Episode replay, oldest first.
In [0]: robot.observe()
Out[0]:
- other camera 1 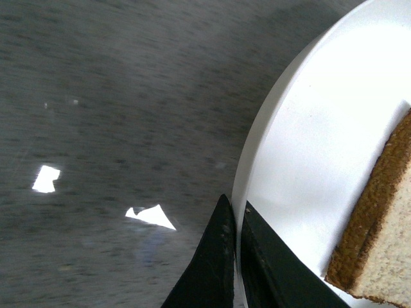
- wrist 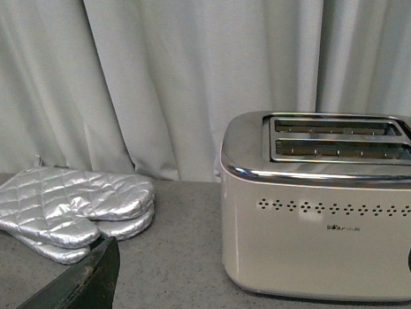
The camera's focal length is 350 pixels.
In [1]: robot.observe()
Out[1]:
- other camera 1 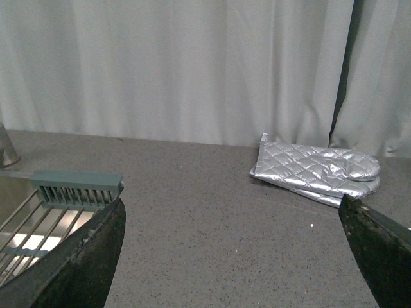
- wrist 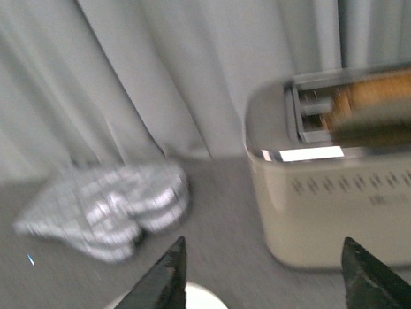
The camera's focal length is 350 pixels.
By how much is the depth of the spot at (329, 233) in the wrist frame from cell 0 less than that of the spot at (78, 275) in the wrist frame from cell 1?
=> 150mm.
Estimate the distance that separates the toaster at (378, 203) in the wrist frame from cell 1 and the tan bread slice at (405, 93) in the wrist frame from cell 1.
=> 107mm.
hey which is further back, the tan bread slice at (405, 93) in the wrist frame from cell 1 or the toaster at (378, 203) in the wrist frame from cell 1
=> The toaster.
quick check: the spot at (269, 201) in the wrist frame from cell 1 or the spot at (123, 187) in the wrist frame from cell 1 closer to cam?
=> The spot at (269, 201) in the wrist frame from cell 1.
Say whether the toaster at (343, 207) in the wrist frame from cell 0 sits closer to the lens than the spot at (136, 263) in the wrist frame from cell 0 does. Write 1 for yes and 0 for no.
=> 1
